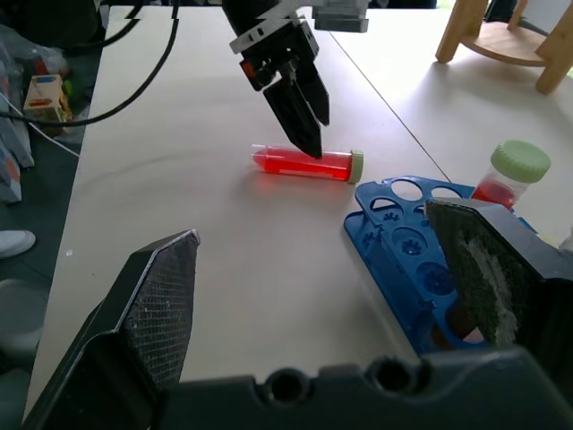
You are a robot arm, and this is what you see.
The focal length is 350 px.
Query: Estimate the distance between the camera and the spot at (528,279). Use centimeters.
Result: 6.1
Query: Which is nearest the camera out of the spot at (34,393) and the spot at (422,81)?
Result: spot at (34,393)
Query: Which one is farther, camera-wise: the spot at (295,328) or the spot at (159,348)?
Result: spot at (295,328)
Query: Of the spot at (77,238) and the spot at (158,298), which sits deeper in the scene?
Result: spot at (77,238)
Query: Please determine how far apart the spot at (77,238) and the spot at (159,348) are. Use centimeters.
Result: 25.3
